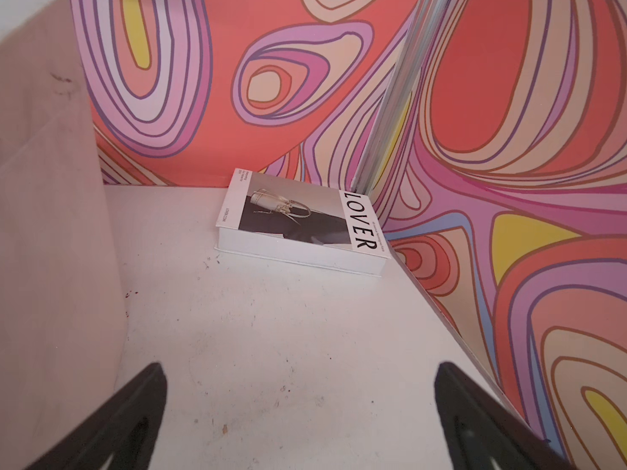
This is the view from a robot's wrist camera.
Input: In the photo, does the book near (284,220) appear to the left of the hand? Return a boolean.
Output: True
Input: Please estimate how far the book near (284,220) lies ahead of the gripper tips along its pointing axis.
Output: Approx. 13.4 in
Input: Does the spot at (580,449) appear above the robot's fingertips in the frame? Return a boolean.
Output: False
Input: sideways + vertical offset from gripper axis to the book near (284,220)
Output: 1.3 in left; 4.8 in down
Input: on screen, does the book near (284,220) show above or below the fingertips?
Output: Above
